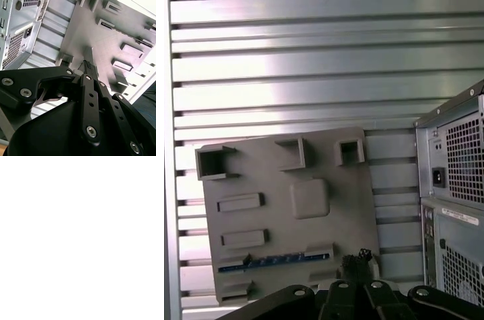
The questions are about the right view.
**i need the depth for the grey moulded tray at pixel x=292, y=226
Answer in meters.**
0.342 m

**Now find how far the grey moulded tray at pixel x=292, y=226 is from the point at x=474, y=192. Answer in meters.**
0.216 m

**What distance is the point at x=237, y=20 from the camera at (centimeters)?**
36.5 cm

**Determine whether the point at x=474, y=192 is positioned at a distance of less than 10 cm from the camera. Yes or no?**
no

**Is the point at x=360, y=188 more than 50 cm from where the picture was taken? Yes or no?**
no

